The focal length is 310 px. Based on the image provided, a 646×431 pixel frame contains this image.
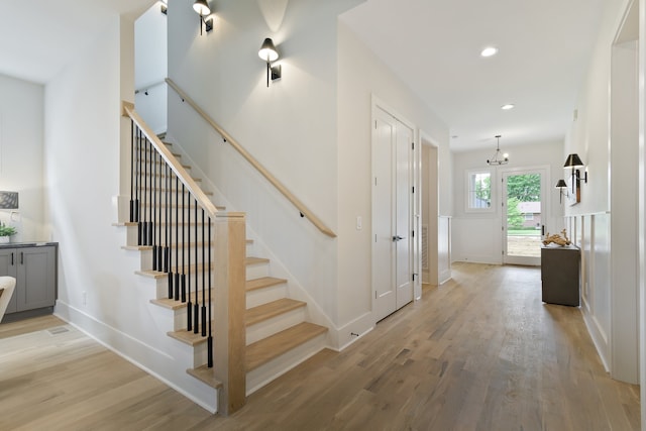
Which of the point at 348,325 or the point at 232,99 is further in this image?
the point at 232,99

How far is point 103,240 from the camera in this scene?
289 cm

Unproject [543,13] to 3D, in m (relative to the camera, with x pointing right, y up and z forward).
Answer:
(1.92, 1.75, 2.70)

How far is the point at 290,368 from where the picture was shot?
2.37 m

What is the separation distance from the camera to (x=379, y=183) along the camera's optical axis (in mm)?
3379

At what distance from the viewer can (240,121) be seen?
3.52m

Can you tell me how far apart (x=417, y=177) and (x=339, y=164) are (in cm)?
200

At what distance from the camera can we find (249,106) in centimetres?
341

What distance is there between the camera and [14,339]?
9.70 ft

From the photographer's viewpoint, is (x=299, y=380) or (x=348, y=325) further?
(x=348, y=325)

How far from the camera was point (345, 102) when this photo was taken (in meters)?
2.82

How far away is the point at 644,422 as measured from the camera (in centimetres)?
146

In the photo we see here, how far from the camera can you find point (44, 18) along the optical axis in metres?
2.76

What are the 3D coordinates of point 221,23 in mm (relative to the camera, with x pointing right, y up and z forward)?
(-1220, 2307, 3740)

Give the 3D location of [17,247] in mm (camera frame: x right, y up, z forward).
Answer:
(-3406, -360, 3469)

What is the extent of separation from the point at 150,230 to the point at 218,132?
162 cm

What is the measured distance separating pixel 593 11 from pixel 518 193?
5.66 m

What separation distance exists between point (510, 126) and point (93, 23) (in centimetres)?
661

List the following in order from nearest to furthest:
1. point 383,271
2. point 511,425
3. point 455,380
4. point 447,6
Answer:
1. point 511,425
2. point 455,380
3. point 447,6
4. point 383,271

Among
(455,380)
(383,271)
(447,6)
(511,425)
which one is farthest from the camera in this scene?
(383,271)

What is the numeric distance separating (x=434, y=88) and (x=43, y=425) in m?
4.94

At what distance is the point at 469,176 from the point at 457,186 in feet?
1.29

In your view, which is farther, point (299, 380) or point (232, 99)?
point (232, 99)
